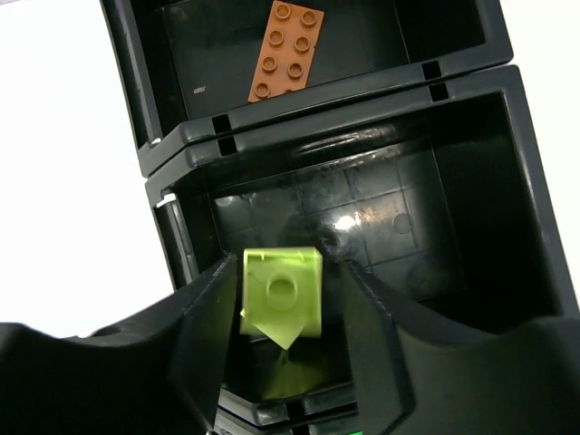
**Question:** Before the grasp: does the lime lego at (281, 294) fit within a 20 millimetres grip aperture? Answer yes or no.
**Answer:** No

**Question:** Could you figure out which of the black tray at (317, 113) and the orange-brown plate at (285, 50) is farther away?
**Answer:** The orange-brown plate

